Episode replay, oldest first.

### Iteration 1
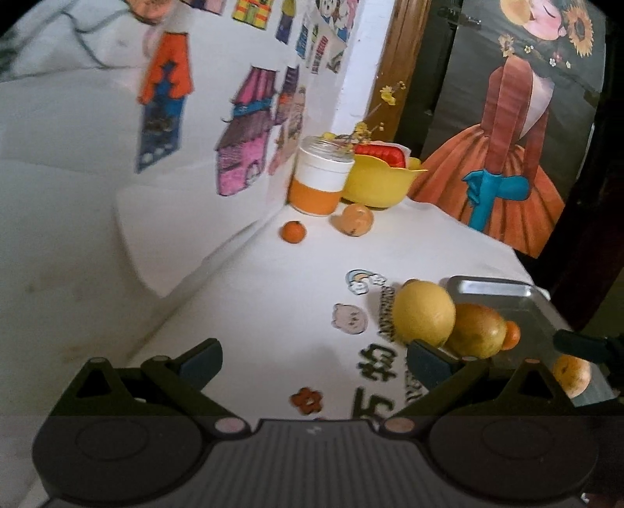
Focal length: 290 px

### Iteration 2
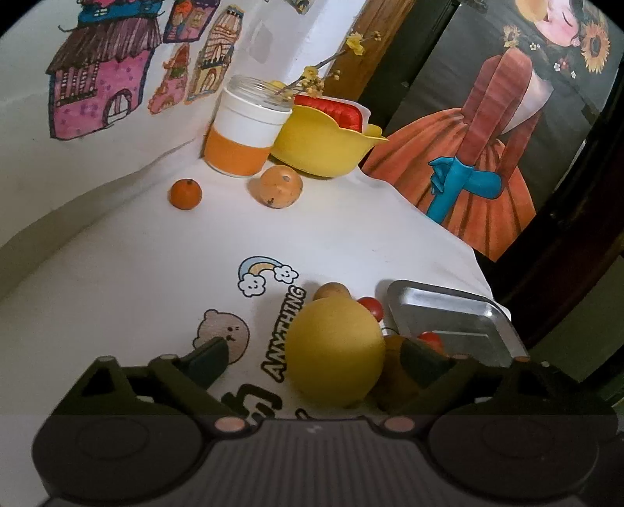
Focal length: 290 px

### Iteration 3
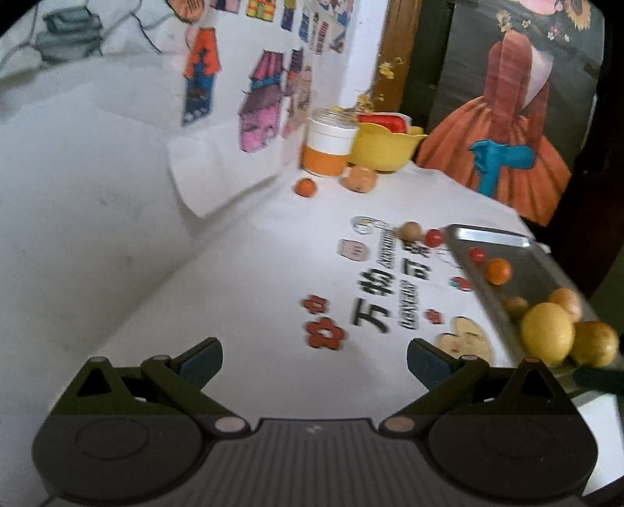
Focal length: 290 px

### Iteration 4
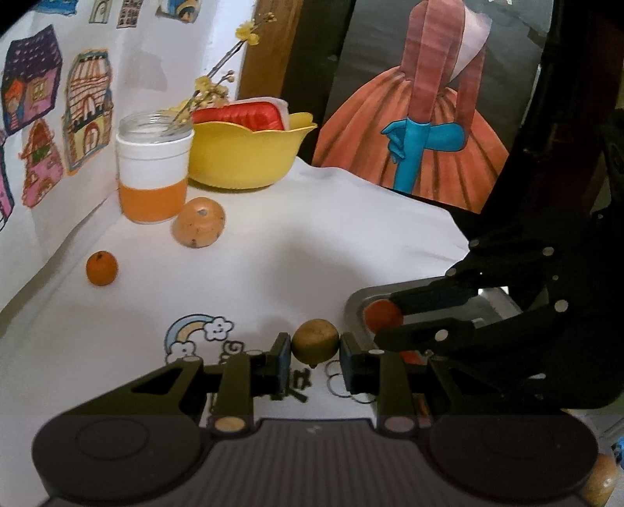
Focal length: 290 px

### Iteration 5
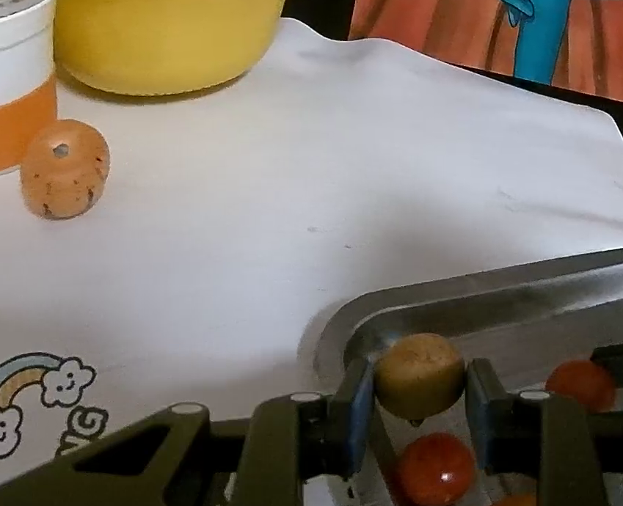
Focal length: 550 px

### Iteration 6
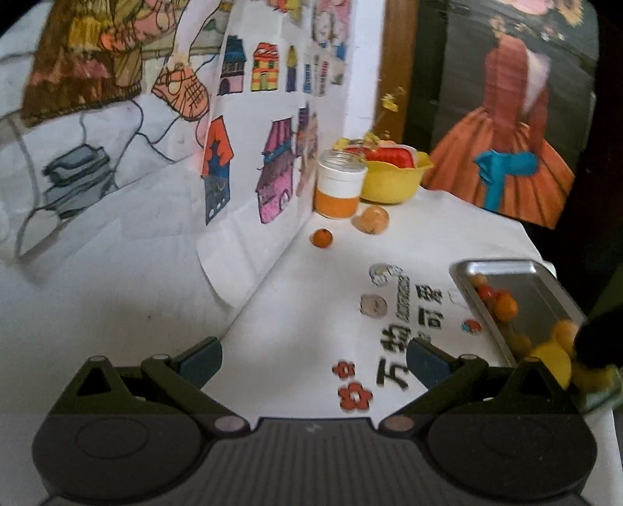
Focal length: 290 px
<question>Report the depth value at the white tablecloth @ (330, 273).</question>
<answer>approximately 37.1 cm</answer>
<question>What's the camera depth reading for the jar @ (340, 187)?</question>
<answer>approximately 45.5 cm</answer>
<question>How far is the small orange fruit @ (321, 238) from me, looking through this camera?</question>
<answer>approximately 40.9 cm</answer>
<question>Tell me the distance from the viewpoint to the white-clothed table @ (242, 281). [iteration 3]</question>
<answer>approximately 23.4 cm</answer>
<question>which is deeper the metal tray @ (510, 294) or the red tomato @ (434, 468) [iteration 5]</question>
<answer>the metal tray</answer>
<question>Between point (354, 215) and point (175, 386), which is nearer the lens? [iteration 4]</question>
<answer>point (175, 386)</answer>
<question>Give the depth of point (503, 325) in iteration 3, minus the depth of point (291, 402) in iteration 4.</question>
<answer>7.0 cm</answer>
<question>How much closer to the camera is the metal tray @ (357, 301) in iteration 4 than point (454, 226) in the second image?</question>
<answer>60.3 cm</answer>
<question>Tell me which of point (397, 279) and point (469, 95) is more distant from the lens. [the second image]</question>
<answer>point (469, 95)</answer>
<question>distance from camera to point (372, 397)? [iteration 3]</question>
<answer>approximately 17.1 cm</answer>
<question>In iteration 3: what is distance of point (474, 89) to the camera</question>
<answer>approximately 66.4 cm</answer>
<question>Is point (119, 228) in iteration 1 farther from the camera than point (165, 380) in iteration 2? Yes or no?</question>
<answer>yes</answer>
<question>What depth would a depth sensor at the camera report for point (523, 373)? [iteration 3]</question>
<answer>approximately 7.0 cm</answer>
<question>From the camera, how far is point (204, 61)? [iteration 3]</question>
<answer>approximately 16.3 cm</answer>
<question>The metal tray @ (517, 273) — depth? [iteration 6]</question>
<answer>approximately 39.7 cm</answer>
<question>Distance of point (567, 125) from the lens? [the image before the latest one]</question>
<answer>approximately 40.4 cm</answer>
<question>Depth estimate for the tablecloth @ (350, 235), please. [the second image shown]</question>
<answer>approximately 33.5 cm</answer>
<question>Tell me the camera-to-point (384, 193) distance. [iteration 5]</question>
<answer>approximately 29.7 cm</answer>
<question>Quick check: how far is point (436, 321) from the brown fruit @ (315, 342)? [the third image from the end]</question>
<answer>approximately 6.6 cm</answer>
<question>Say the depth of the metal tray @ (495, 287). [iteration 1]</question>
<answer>approximately 35.4 cm</answer>
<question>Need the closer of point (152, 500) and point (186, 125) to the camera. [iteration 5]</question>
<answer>point (152, 500)</answer>
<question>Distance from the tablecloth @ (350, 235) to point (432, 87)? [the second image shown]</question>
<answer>approximately 57.6 cm</answer>
